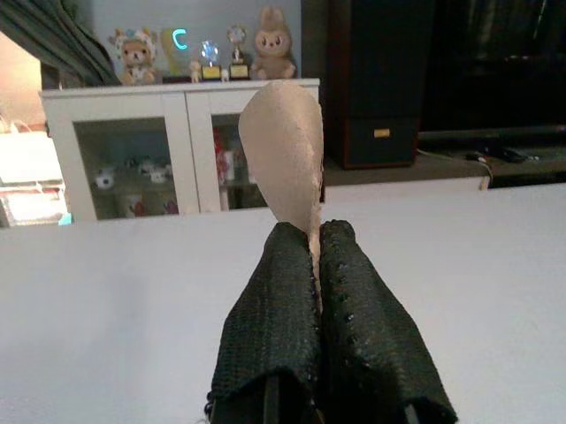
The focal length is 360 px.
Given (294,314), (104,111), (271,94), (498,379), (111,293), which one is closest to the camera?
(294,314)

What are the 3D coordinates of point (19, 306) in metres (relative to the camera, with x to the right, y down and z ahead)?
(-0.244, 0.092, 0.333)

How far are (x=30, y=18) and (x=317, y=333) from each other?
1316mm

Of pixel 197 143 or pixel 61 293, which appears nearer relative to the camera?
pixel 61 293

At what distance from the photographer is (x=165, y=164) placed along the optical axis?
0.987 m

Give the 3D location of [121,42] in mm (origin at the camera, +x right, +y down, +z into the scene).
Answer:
(-458, -477, 1025)

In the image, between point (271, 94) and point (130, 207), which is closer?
point (271, 94)

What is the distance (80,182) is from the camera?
37.11 inches

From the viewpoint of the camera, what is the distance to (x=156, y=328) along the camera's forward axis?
29.8 cm

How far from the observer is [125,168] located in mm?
1000

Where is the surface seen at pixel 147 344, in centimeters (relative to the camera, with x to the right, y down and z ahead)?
(-10.5, 10.7, 28.1)

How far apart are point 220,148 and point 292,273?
0.954 meters

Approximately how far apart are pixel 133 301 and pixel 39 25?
1.076 metres

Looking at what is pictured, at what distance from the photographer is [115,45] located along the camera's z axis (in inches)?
41.34

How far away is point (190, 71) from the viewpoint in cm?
110.0

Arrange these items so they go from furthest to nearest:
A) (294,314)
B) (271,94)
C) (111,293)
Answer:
(111,293), (271,94), (294,314)

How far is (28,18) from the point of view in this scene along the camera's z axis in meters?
1.013

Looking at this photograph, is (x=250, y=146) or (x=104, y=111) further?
(x=104, y=111)

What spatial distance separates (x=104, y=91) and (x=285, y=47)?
21.71 inches

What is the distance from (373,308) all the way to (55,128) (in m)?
1.030

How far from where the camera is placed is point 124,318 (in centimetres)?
31.2

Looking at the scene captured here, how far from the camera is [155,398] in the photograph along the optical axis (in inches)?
9.18

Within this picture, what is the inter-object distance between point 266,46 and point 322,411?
3.872 feet
